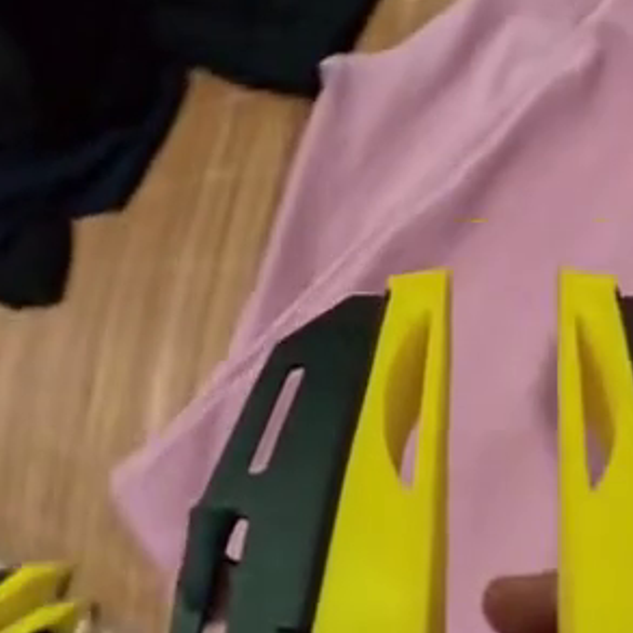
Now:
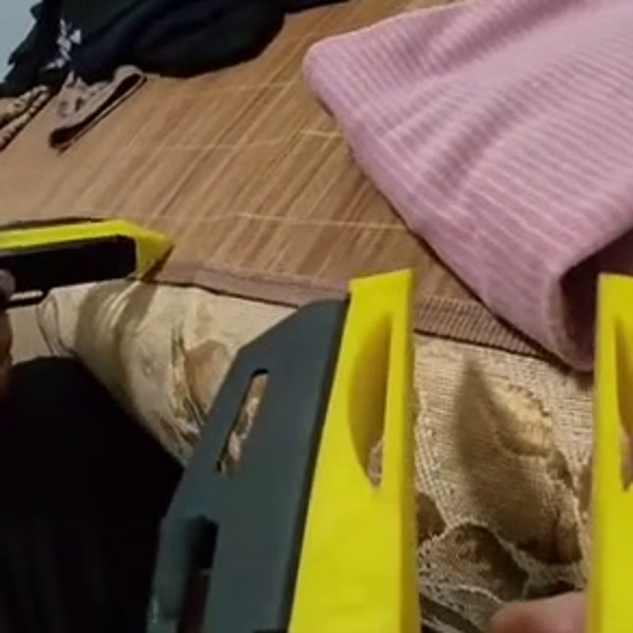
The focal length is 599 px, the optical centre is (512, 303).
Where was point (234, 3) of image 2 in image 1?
[15, 226]
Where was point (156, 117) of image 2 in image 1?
out of view
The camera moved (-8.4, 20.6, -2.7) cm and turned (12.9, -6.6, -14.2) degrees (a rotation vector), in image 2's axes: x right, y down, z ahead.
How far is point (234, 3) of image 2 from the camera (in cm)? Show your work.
Match in image 1: (15, 226)
Lens distortion: too large to triangulate
Depth ≈ 46.1 cm
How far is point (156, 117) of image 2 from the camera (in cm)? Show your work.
Match in image 1: out of view, so can't triangulate
Depth ≈ 44.0 cm
